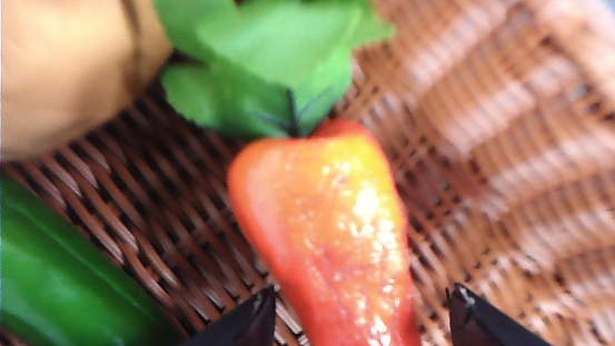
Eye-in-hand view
- Please find the distance between the wicker basket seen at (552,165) and the gripper's fingertips. (in inches) Reply in plain English.
- Around 2.5 inches to the wicker basket.
- Please find the distance between the green pepper seen at (70,302) and the gripper's fingertips. (in inches) Reply in plain English.
- Around 2.8 inches to the green pepper seen at (70,302).
